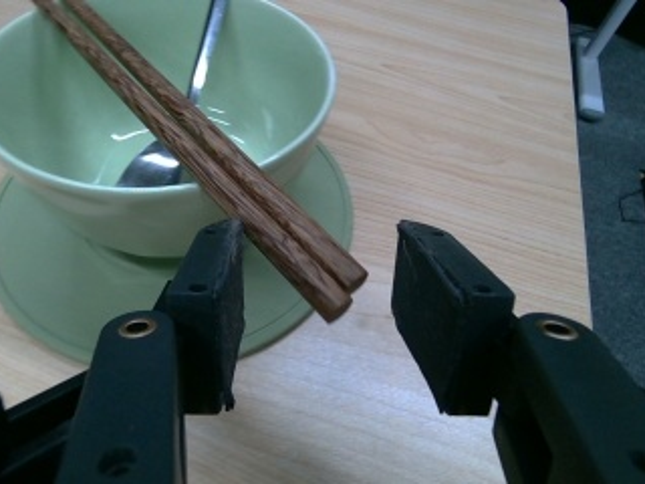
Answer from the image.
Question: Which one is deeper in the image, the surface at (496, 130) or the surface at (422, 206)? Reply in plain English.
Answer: The surface at (496, 130) is deeper.

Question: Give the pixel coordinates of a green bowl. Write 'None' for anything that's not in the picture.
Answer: (61, 202)

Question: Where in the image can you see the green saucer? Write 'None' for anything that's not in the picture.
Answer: (41, 293)

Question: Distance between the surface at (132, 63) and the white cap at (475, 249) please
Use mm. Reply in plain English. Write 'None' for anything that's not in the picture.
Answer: None

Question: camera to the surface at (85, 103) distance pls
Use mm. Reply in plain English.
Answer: The camera is 179 mm from the surface at (85, 103).

